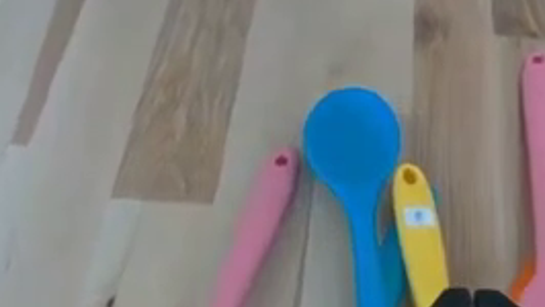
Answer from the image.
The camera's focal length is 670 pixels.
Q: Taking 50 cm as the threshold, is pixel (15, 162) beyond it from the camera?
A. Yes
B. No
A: B. No
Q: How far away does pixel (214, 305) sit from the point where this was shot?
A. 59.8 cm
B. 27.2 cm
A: B. 27.2 cm
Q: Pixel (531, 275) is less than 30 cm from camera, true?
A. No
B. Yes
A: B. Yes
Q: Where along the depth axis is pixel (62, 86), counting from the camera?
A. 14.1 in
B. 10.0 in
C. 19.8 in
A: A. 14.1 in
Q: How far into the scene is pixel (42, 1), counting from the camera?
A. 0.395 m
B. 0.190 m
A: A. 0.395 m
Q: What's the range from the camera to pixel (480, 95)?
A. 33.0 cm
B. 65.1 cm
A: A. 33.0 cm
